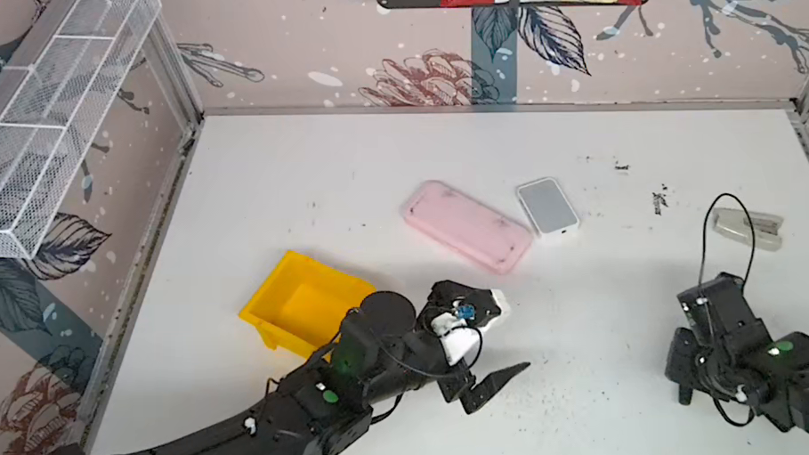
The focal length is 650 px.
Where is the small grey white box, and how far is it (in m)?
(548, 210), 1.062 m
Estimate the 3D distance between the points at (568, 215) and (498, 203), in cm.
11.7
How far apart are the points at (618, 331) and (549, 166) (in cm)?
32.0
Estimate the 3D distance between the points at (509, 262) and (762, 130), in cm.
58.2
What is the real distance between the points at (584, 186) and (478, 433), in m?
0.46
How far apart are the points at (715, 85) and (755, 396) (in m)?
0.76
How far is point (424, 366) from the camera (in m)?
0.69
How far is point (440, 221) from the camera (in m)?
1.05
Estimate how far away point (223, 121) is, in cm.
124.1
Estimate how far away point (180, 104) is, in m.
1.22
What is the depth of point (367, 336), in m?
0.60
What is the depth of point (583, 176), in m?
1.13
